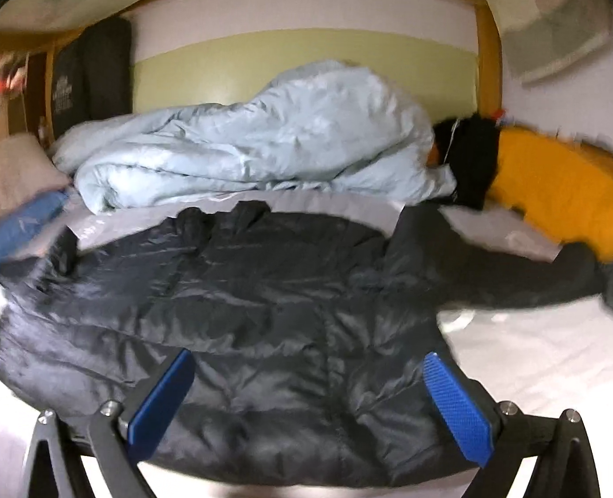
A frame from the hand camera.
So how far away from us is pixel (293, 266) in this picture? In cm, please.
Its depth is about 32.5 cm.
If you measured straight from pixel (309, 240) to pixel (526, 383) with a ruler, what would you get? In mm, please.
It comes to 322 mm.
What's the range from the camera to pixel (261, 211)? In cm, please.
Looks like 44.5 cm.
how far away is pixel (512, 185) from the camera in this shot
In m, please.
The depth is 0.568 m.
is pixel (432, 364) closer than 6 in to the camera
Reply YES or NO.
YES
